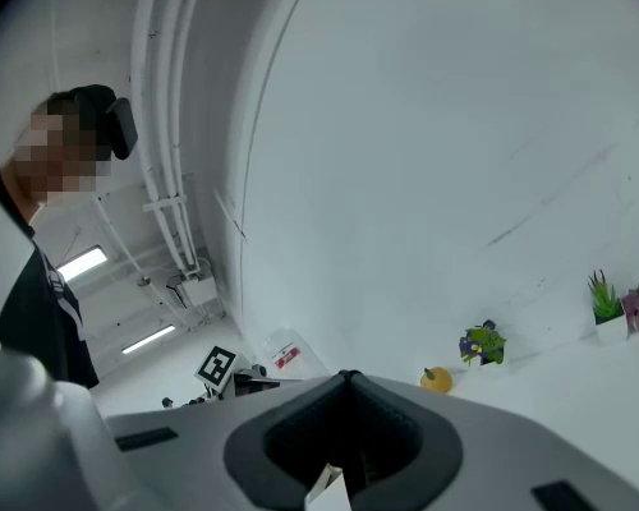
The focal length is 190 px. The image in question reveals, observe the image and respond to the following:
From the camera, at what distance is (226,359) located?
252mm

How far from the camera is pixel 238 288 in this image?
252.7 cm

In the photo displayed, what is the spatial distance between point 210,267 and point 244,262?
187.8cm

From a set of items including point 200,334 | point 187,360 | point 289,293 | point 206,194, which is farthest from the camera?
point 200,334

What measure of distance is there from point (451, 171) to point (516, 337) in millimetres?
429

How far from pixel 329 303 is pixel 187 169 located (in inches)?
93.72

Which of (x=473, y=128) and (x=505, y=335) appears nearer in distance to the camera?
(x=473, y=128)

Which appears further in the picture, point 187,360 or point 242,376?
point 187,360

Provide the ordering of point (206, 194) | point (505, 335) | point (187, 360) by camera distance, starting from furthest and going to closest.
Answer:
point (187, 360), point (206, 194), point (505, 335)

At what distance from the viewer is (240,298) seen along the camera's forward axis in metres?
2.66

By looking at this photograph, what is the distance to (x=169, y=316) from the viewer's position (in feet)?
11.56

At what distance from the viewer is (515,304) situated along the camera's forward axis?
0.960ft

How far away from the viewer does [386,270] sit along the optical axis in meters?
0.58

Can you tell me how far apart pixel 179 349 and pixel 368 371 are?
5320mm

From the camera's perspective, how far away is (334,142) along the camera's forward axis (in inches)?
23.04

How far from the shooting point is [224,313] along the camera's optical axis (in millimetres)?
5056

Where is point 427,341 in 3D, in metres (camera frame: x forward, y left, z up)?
(0.519, -0.343, -0.275)

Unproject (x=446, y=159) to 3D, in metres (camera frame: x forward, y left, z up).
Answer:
(0.349, -0.269, 0.220)

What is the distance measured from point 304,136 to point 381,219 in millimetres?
441

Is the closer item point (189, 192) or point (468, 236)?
point (468, 236)

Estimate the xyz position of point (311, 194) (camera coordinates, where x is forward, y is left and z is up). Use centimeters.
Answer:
(75.8, 3.5, 24.0)

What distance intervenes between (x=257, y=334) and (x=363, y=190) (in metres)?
2.80

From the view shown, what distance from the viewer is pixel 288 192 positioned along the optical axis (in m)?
0.88
